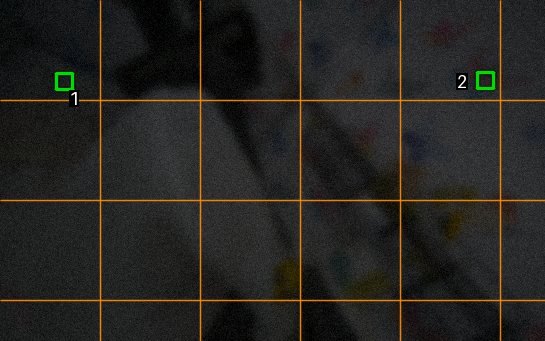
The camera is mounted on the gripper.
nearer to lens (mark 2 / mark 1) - Mark 1
